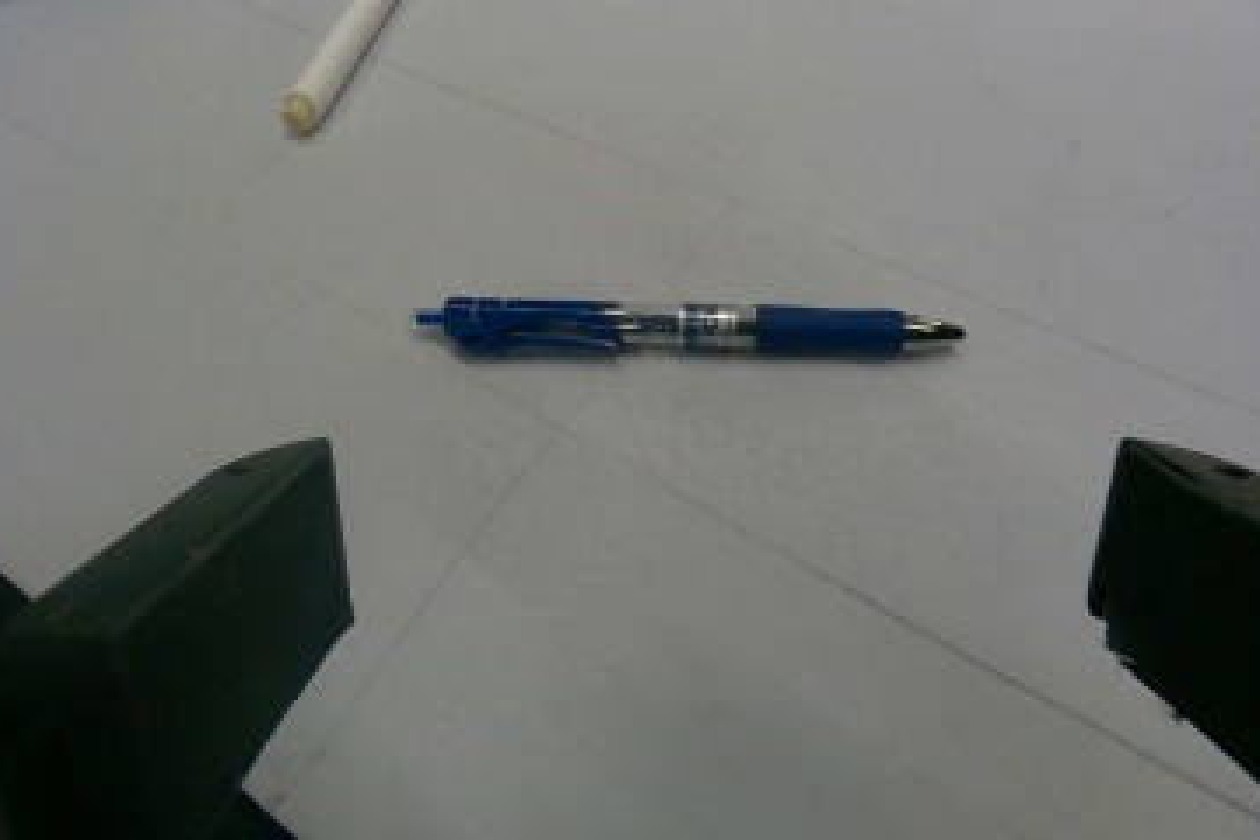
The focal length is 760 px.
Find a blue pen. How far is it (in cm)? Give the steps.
Position in the image: (495, 323)
Edges: (428, 327), (957, 327)
Apparent span = 957 - 428 = 529 px
Physical span ≈ 14.6 cm
Distance = focal length × physical span / apparent span = 760 × 14.6 / 529 = 21.0 cm
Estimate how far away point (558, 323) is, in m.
0.209
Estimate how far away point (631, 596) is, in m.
0.181
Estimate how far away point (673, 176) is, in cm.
24.4
